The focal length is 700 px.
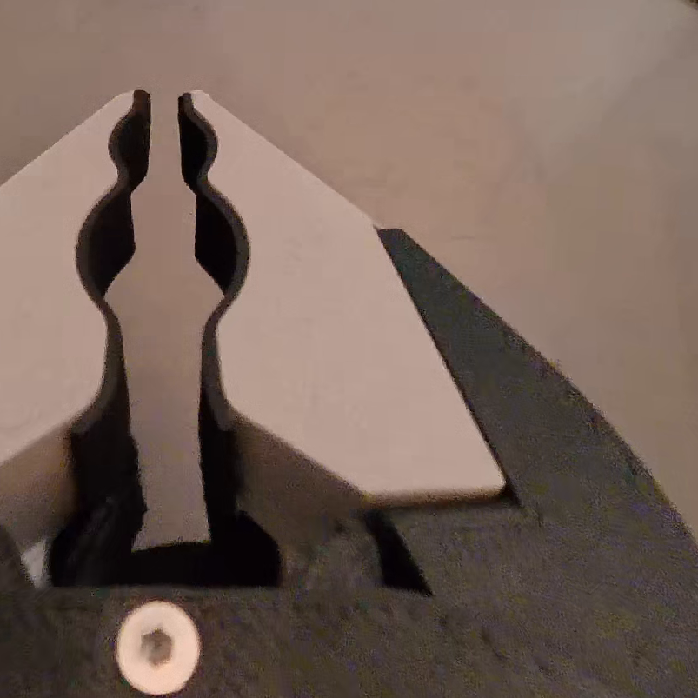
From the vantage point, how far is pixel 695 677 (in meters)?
0.068

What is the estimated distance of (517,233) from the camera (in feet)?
0.789

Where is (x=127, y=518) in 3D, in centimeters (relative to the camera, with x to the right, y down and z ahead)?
(-5.4, 4.0, 17.7)

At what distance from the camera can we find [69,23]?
22.9cm

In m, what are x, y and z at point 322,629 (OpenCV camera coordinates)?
(-0.003, 0.019, 0.059)

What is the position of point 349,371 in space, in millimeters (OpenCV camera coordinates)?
(0, 2, 81)

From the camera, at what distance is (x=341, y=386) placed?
0.079 meters

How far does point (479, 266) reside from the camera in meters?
0.232

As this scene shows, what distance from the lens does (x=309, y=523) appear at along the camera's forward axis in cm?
7.6

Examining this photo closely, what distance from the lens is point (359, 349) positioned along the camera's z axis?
83 millimetres

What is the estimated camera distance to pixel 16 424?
6.7 centimetres

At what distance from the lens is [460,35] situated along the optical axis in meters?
0.272
